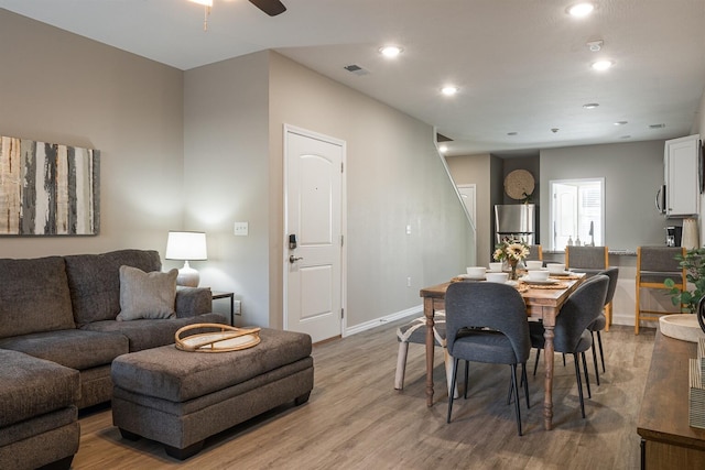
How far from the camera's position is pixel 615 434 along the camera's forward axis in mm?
2807

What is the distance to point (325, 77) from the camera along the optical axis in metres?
5.04

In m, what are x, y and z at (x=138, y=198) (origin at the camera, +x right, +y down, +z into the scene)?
(-1.95, -0.33, 4.52)

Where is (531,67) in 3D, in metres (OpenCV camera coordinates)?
(1.71, -1.60, 4.73)

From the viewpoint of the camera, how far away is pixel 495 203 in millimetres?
10562

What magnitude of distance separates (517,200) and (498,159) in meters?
1.00

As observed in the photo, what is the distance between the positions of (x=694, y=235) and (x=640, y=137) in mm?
2991

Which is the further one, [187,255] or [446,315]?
[187,255]

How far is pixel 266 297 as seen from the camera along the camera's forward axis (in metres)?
4.31

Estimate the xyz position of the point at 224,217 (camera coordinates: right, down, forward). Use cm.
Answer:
(-119, -16, 461)

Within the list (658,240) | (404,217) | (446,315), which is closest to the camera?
(446,315)

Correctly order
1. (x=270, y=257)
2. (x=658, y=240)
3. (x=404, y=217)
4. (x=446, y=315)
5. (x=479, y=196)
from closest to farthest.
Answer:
(x=446, y=315) → (x=270, y=257) → (x=404, y=217) → (x=658, y=240) → (x=479, y=196)

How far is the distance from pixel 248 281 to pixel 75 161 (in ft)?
5.58

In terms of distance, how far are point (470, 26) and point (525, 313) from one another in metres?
2.27

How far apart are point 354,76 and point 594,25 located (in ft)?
7.26

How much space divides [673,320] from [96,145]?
4.28 meters

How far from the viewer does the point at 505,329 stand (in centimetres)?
278

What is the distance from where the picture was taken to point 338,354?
457 centimetres

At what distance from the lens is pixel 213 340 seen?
2.93 metres

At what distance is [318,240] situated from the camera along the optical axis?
194 inches

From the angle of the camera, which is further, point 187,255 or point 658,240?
point 658,240

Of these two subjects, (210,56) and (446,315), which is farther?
(210,56)

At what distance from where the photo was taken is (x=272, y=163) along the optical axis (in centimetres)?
437
